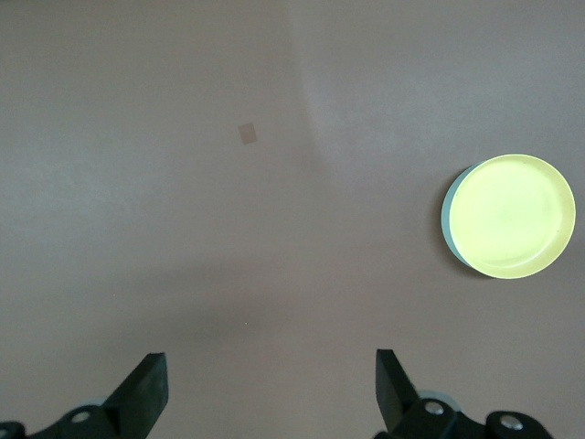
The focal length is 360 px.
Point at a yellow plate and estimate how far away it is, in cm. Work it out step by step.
Location: (510, 208)
Edges: (506, 155), (513, 277)
Span in pixels = sqrt((513 - 506)^2 + (277 - 155)^2) = 122 px
Actual span: about 18.6 cm
Depth = focal length * actual span / span in pixels = 360 * 18.6 / 122 = 54.9 cm
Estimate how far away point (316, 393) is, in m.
0.592
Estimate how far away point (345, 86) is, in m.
0.538
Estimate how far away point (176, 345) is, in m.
0.588
